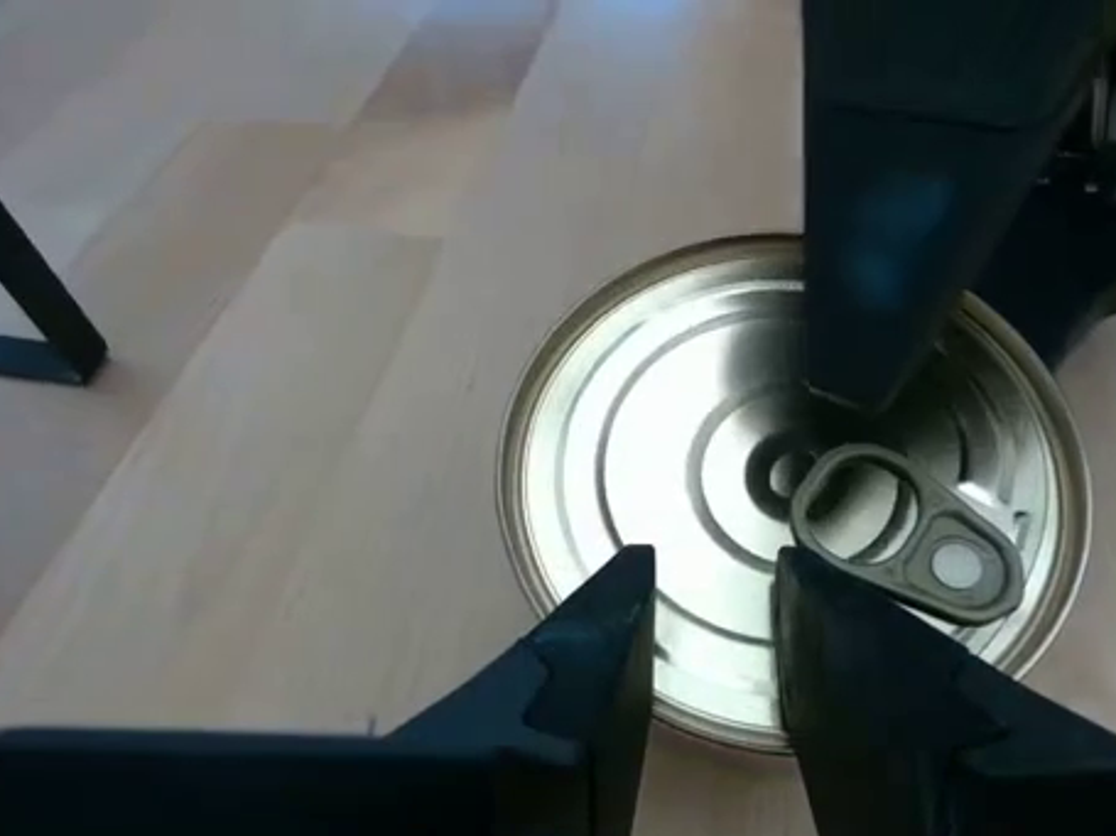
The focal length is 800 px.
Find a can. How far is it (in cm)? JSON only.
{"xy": [668, 432], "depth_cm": 12.2}
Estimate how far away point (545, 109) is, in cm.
21.8
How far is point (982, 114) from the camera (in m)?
0.091
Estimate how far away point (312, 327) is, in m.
0.169
